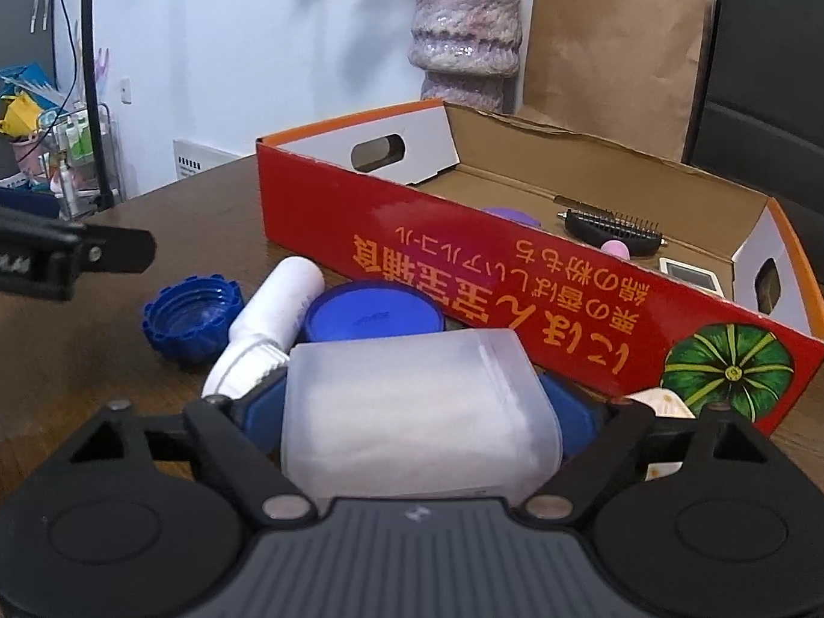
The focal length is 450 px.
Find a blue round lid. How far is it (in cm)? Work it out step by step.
Pixel: (356, 309)
Endpoints: (307, 314), (434, 305)
Span in pixels = sqrt((434 - 307)^2 + (314 - 305)^2) = 127 px
True span: about 6.3 cm
Depth = focal length * true span / span in pixels = 450 * 6.3 / 127 = 22.3 cm
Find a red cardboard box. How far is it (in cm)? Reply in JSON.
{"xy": [383, 193], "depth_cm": 21.7}
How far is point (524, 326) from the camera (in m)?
0.204
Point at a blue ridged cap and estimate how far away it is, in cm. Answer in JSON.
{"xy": [172, 320], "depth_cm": 20.1}
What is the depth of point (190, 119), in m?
1.023
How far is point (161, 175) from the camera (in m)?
1.232
